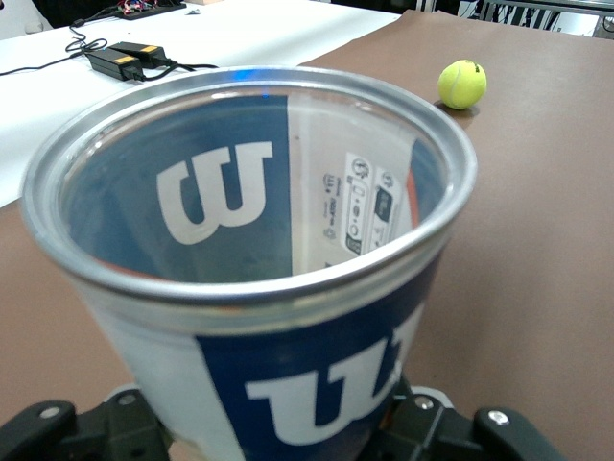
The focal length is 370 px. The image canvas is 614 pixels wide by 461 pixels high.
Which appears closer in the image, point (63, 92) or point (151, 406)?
point (151, 406)

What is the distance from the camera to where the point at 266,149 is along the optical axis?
0.138m

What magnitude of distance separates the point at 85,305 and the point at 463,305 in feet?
0.979

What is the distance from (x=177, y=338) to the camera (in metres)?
0.064

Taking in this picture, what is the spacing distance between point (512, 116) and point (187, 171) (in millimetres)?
552

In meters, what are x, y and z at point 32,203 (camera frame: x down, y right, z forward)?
(-0.007, -0.060, 0.079)

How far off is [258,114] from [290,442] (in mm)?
102

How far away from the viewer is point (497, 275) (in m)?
0.316

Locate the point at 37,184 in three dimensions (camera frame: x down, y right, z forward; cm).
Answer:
(-1.1, -6.3, 8.5)

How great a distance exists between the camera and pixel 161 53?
0.692m

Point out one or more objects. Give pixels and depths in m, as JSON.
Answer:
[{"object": "yellow-green tennis ball", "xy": [462, 84], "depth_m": 0.523}]

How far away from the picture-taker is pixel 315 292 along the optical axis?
5.9cm

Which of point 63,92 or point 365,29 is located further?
point 365,29

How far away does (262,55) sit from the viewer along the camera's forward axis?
29.64 inches

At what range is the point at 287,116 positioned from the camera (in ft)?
0.434

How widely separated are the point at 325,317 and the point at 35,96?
29.39 inches

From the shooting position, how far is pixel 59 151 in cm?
9.5

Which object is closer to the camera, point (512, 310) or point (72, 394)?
point (72, 394)
